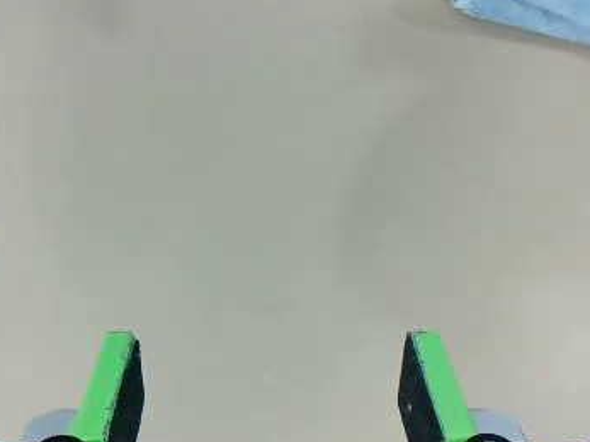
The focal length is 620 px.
(1) camera to pixel <465, 186> distance pls
Use cm. Format: JSON
Solution: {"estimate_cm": 38.4}
(2) Tell me if pixel <580, 351> is beyond 20 centimetres from the camera. Format: JSON
Solution: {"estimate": true}
(3) How far is pixel <113, 294> located from pixel <272, 412> in cm? Format: JSON
Solution: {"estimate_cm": 13.6}
(4) How far does pixel <199, 223> lie from the point of view of this shot in cm? Format: JSON
Solution: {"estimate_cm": 39.1}
(5) Quick one: depth of pixel <184, 90> in cm? Format: JSON
Solution: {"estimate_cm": 37.7}
(6) What's the distance from my viewpoint to pixel <352, 2> in cm? Format: JSON
Solution: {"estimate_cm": 36.6}
(7) how about pixel <272, 412>, is it farther than 20 centimetres from the camera
Format: JSON
Solution: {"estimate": true}
(8) Depth estimate for pixel <113, 294>, please. Use cm. Format: JSON
Solution: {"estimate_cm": 40.0}
